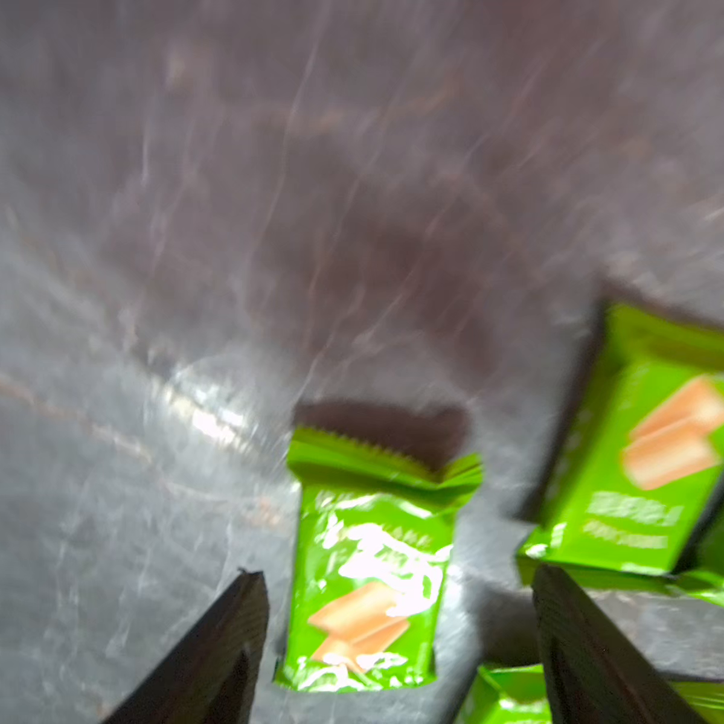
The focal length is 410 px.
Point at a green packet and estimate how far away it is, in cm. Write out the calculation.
Position in the image: (369, 564)
Edge pixels: (343, 693), (387, 449)
Span in pixels = √((387 - 343)² + (693 - 449)²) = 248 px
Physical span ≈ 7.3 cm
Depth = focal length · physical span / span in pixels = 410 · 7.3 / 248 = 12.1 cm
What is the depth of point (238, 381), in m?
0.109
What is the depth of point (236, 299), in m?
0.103
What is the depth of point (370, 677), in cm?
12.3
